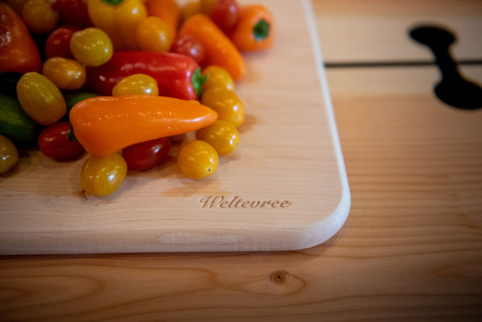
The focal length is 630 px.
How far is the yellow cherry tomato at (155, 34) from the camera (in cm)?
43.6
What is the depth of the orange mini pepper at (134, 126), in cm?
38.4
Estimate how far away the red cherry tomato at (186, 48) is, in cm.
45.0
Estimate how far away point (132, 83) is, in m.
0.40
